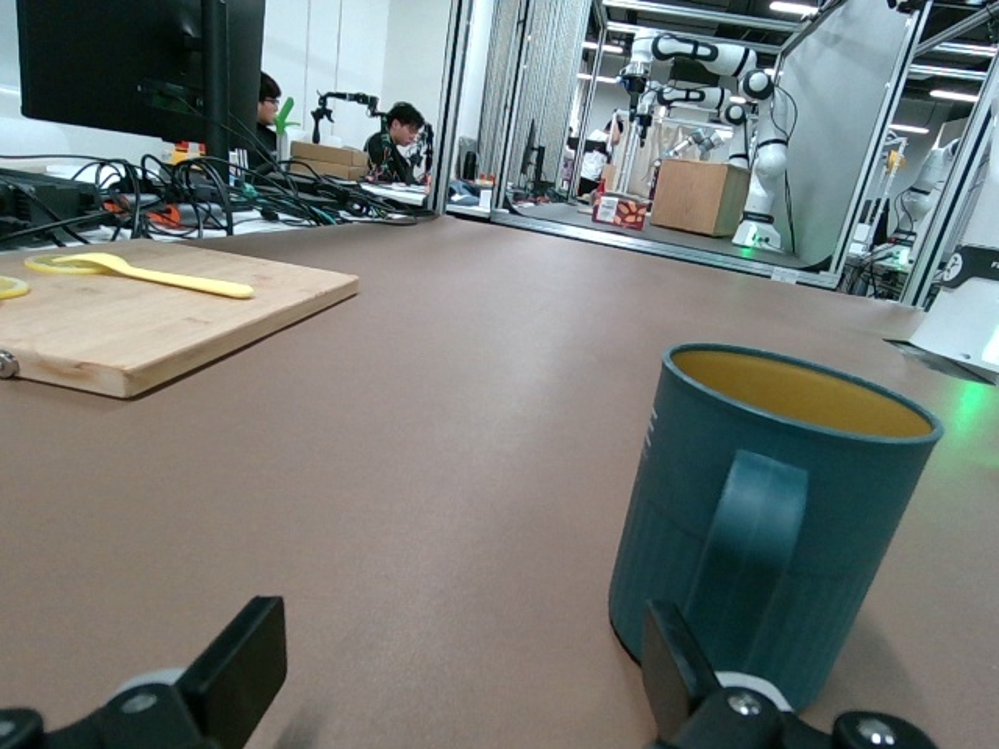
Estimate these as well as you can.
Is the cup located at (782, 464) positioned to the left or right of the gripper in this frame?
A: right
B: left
A
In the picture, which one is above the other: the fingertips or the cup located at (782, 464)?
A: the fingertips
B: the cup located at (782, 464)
B
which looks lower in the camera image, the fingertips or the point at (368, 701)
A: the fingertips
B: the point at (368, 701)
B
